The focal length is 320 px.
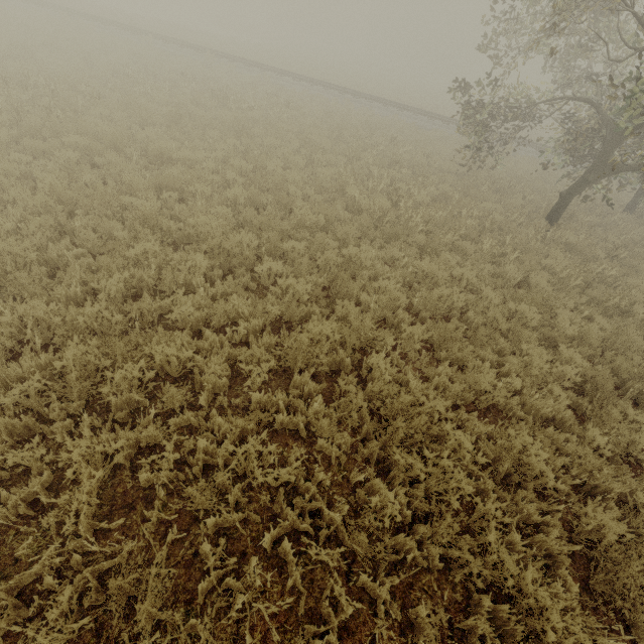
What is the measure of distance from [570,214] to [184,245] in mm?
13790

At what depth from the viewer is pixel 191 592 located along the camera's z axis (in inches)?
119

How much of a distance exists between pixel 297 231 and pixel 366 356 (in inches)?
154

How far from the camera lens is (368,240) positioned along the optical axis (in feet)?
28.2

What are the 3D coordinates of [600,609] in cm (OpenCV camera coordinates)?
(309, 319, 359)

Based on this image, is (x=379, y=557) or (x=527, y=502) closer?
(x=379, y=557)

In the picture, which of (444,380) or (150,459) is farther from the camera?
(444,380)

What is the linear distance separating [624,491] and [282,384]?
4866mm

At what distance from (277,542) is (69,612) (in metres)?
1.78

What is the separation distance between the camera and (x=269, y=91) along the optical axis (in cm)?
1911

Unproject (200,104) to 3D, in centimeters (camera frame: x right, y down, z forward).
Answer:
(-539, -961, 1421)

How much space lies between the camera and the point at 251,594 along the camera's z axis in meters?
3.09

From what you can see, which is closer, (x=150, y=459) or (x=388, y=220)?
(x=150, y=459)

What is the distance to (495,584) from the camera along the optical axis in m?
3.48

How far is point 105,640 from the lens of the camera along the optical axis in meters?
2.69

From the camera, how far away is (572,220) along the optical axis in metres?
12.4

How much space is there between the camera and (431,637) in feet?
9.54

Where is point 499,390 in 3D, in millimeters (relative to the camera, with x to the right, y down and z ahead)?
(2995, 1158, 5457)

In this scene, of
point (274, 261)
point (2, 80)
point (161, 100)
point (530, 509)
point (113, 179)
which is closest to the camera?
point (530, 509)

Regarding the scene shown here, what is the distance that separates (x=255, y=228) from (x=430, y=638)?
23.3 feet

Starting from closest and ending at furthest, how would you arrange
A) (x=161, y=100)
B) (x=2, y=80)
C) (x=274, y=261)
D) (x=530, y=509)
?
(x=530, y=509) → (x=274, y=261) → (x=2, y=80) → (x=161, y=100)
